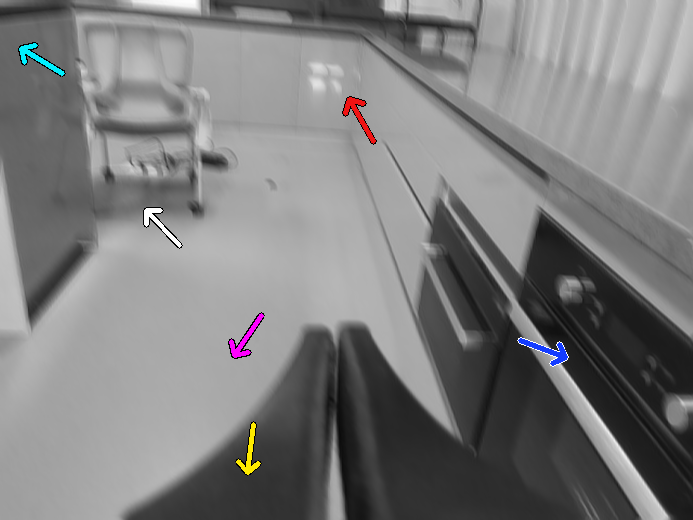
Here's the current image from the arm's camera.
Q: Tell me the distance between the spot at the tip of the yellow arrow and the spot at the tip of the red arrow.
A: Around 12.6 feet, point to point.
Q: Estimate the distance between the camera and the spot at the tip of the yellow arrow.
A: Close to 0.2 feet.
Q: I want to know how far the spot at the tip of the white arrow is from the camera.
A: I'd estimate 8.4 feet.
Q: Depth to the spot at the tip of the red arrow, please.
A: The camera is 12.4 feet from the spot at the tip of the red arrow.
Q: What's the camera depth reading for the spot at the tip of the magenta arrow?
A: It's 5.3 feet away.
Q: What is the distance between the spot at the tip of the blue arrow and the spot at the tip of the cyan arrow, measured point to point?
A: approx 5.2 feet
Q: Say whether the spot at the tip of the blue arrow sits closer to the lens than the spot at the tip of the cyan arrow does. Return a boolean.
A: True
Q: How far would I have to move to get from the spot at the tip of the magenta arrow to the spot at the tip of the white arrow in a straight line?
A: Roughly 4.0 feet.
